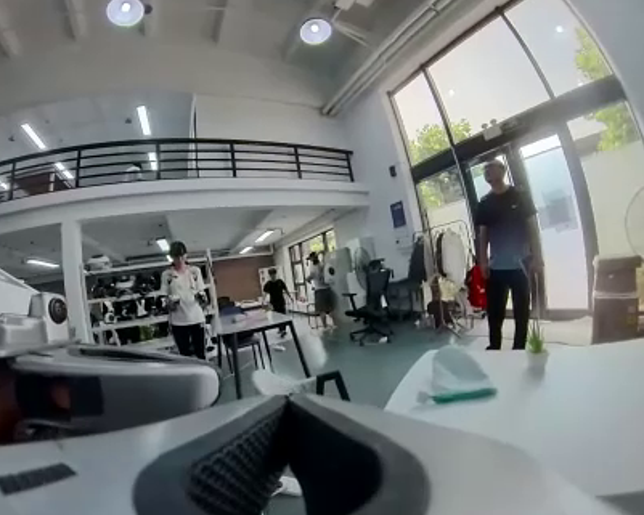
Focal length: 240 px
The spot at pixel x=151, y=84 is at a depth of 10.0 ft.
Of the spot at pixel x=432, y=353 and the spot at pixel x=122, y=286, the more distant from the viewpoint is the spot at pixel x=122, y=286.
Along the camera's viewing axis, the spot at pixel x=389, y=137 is 14.0 ft out.
